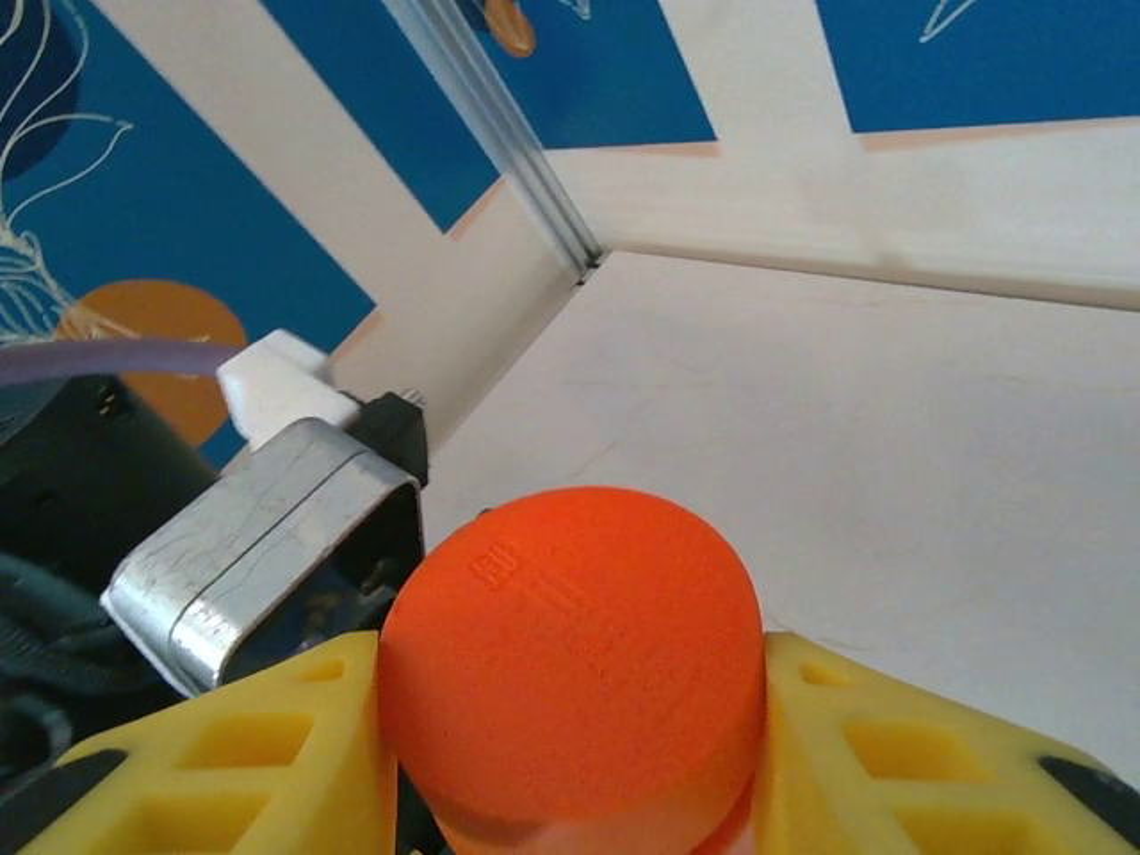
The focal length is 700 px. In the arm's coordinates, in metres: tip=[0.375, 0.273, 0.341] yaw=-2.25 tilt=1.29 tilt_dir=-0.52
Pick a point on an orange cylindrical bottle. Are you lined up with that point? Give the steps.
Orange cylindrical bottle: at (572, 658)
Spot straight below the gripper: (576, 677)
Gap right in the picture ≈ 0.005 m
Gap up in the picture ≈ -0.003 m
Picture right, in the arm's axes = (cos(yaw), sin(yaw)) = (cos(-2.25), sin(-2.25)) = (-0.628, -0.778)
Picture up, in the arm's axes = (-sin(yaw), cos(yaw)) = (0.778, -0.628)
Move = gap right * picture right + gap up * picture up = 0.005 * (-0.628, -0.778) + (-0.003) * (0.778, -0.628) = (-0.005, -0.002) m
Target = tip + move = (0.375, 0.273) + (-0.005, -0.002) = (0.370, 0.271) m
Distance to move = sqrt((-0.005)^2 + (-0.002)^2) = 0.005 m
Lined up (within 0.02 m)? 0.005 < 0.02, so yes
